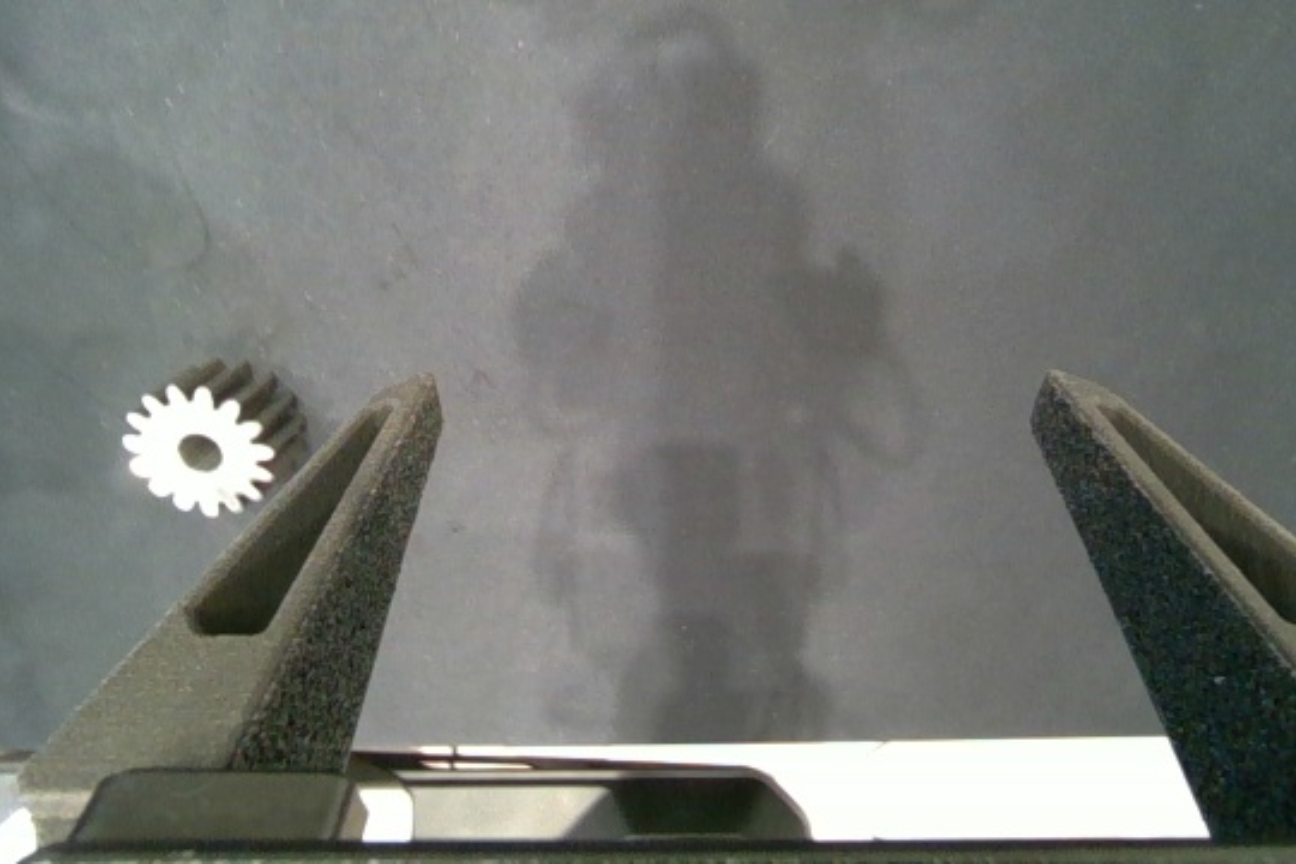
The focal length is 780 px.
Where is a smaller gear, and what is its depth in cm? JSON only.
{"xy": [214, 445], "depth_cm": 28.1}
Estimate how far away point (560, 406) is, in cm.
30.0
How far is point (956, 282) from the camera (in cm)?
28.4
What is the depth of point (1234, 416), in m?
0.309
